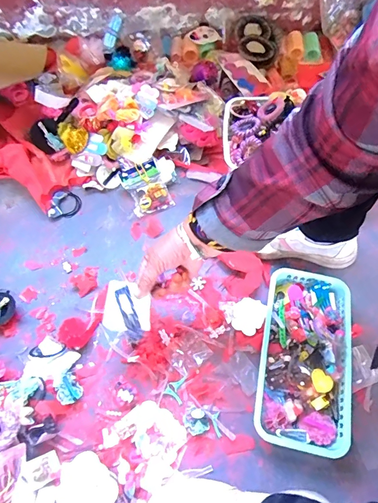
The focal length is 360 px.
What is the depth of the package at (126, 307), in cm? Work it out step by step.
Edges: (132, 282), (132, 342)
Real span ≈ 8.3 cm
Apparent span = 342 − 282 = 60 px
Distance from the camera = focal length × real span ÷ apparent span = 360 × 8.3 ÷ 60 = 49.8 cm
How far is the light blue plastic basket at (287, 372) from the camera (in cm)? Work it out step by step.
Edges: (319, 275), (299, 451)
Real span ≈ 27.7 cm
Apparent span = √((319 − 299)² + (451 − 275)²) = 177 px
Distance from the camera = focal length × real span ÷ apparent span = 360 × 27.7 ÷ 177 = 56.3 cm
